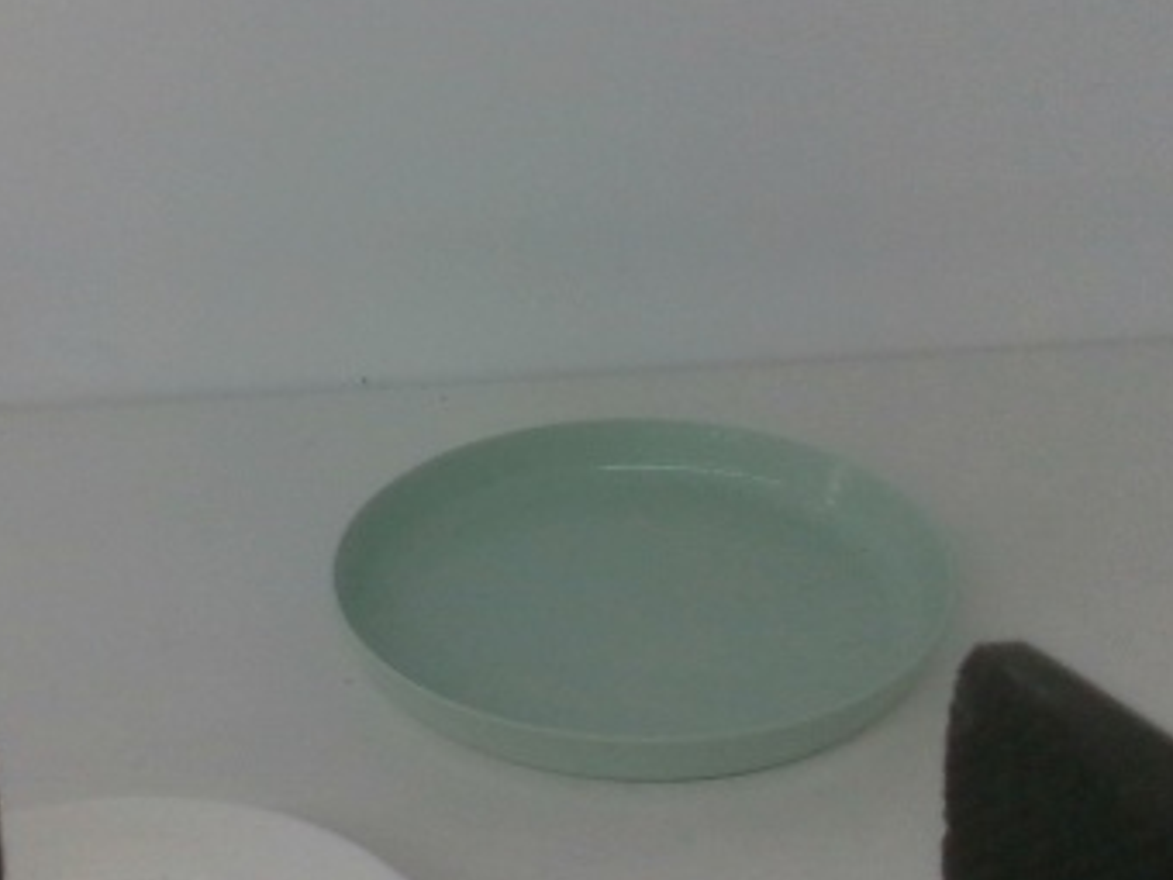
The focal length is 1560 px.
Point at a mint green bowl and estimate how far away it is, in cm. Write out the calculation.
Location: (646, 598)
Edges: (339, 600), (950, 600)
Apparent size = 950 - 339 = 611 px
Actual size ≈ 18.3 cm
Distance = focal length * actual size / apparent size = 1560 * 18.3 / 611 = 46.7 cm
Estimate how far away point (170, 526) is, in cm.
55.3
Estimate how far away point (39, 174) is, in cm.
62.3
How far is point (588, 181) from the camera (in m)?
0.625
